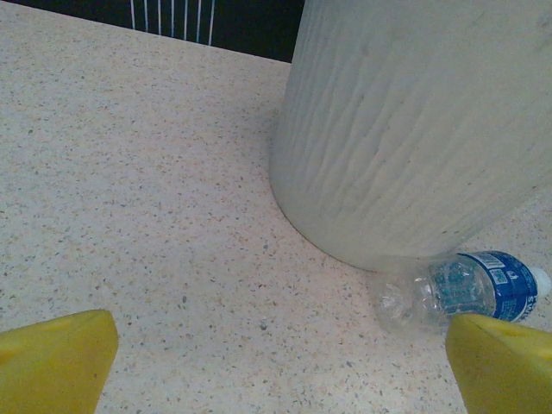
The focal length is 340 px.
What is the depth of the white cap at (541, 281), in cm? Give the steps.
Actual span ≈ 2.3 cm
Edges: (537, 267), (546, 294)
Span in the image = √((546 − 537)² + (294 − 267)²) = 28 px
Distance from the camera = focal length × actual span ÷ span in the image = 340 × 2.3 ÷ 28 = 27.9 cm
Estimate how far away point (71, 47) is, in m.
0.42
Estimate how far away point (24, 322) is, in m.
0.22
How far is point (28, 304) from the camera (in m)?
0.23
